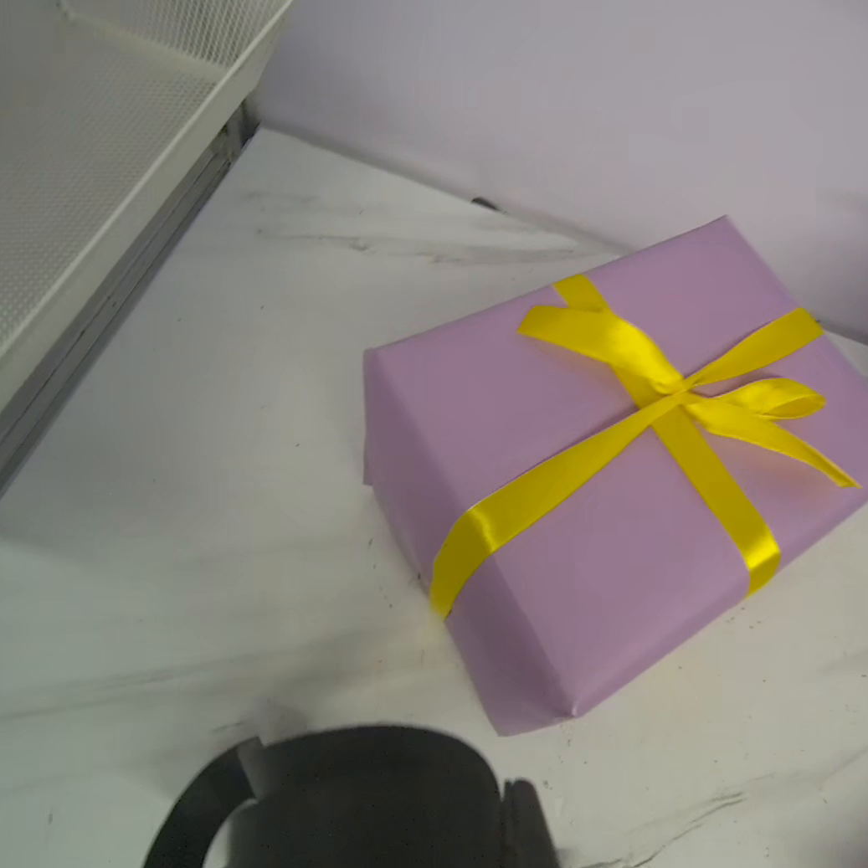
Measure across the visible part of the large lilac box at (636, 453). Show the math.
Actual size ≈ 16.6 cm
Edges: (549, 284), (720, 614)
Size in pixels = √((720 − 549)² + (614 − 284)²) = 372 px
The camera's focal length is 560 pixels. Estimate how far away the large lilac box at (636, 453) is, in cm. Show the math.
Depth = focal length × actual size ÷ size in pixels = 560 × 16.6 ÷ 372 = 25.0 cm
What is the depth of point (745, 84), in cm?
40.9
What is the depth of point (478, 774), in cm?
8.6
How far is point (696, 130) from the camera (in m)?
0.44
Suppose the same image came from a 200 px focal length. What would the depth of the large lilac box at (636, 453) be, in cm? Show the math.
Depth = focal length × actual size ÷ size in pixels = 200 × 16.6 ÷ 372 = 8.9 cm
